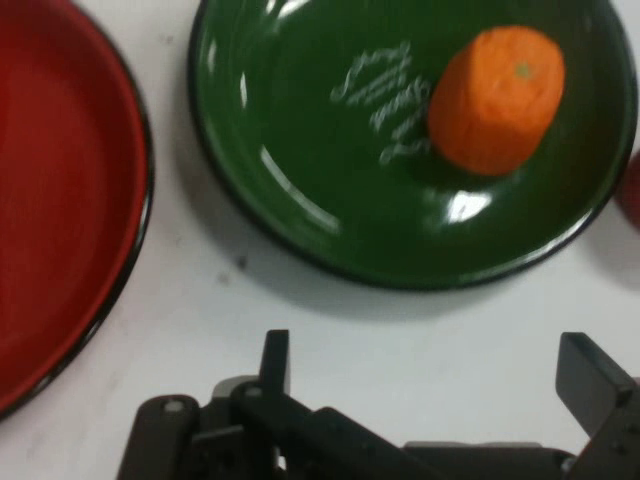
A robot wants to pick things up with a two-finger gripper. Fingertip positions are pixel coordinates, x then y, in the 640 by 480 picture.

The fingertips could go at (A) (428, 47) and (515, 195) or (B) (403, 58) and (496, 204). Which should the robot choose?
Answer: A

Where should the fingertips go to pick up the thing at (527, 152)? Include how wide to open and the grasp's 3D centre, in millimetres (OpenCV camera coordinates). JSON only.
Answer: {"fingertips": [[421, 68], [556, 155]], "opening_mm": 80, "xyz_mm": [84, -64, 305]}

